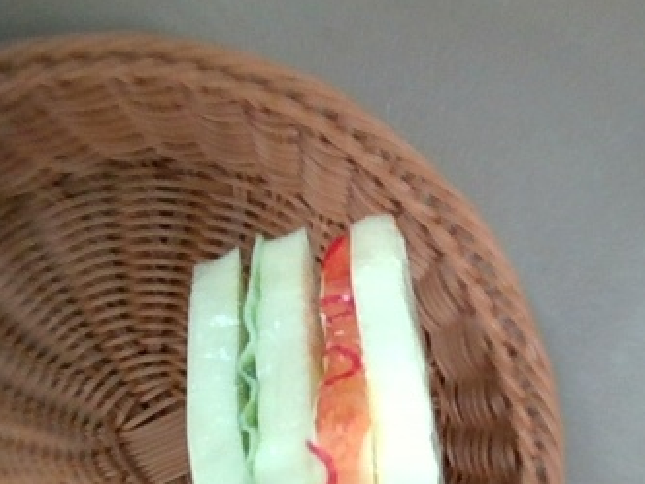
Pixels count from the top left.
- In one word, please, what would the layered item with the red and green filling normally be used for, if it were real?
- Eating
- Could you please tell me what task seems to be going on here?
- Moving a sandwich in or out of a basket
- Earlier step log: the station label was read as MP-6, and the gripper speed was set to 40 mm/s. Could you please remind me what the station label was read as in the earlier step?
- The station label was read as MP-6.
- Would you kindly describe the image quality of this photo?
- Slightly blurry and low resolution
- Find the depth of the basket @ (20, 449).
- Roughly 30.1 cm
